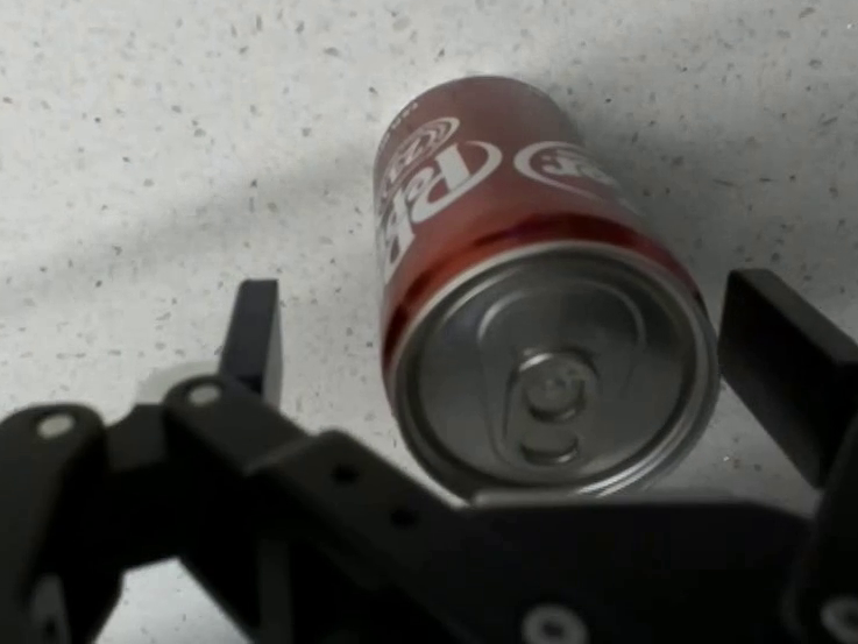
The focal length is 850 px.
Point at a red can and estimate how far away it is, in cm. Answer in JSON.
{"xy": [550, 366], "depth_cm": 14.0}
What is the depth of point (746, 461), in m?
0.274
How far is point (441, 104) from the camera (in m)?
0.207
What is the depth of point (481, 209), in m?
0.146
